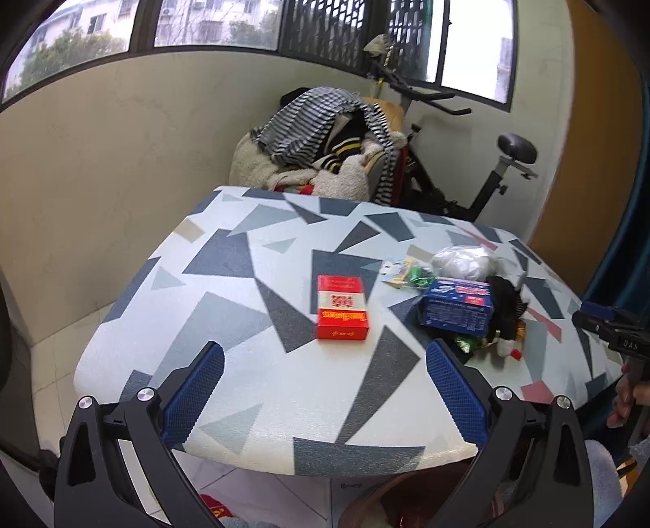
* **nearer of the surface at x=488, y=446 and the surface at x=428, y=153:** The surface at x=488, y=446.
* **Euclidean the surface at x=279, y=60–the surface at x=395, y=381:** 1.274 m.
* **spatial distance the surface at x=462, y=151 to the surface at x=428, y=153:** 0.220 m.
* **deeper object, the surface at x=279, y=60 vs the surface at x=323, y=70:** The surface at x=323, y=70.
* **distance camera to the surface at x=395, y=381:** 0.232 m.
